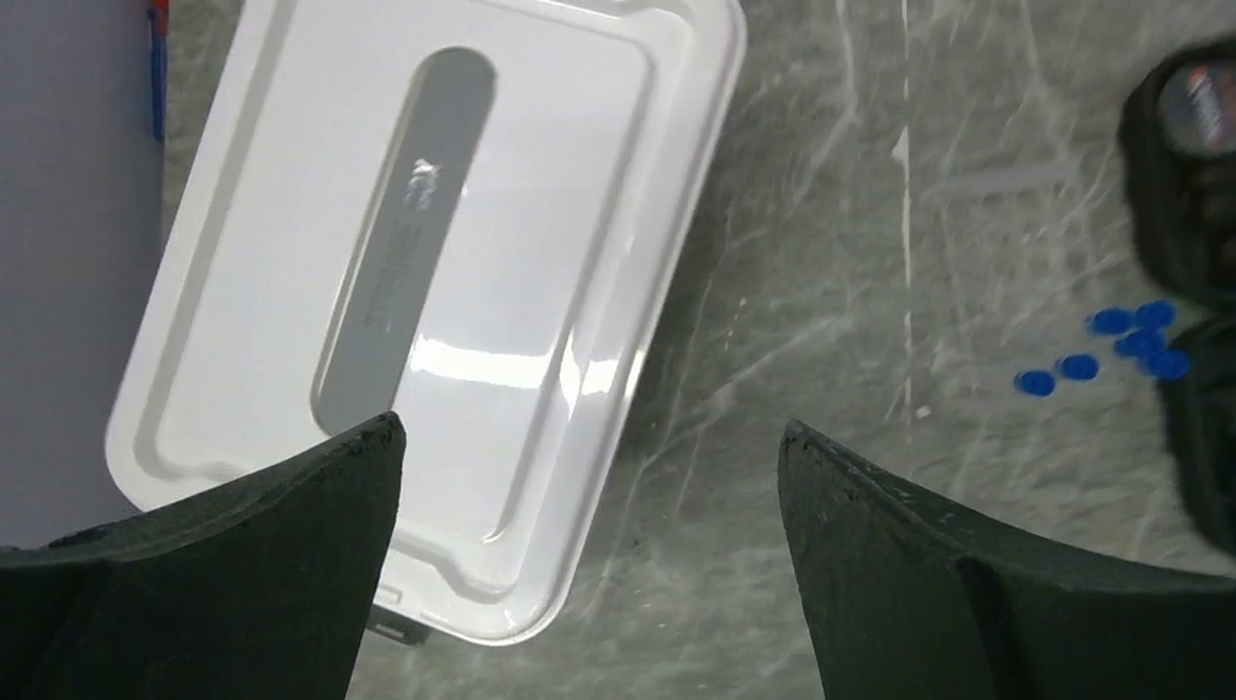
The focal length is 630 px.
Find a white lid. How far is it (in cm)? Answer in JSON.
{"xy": [529, 110], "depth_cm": 25.5}
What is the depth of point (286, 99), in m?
0.265
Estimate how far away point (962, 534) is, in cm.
8.0
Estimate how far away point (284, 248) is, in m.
0.263
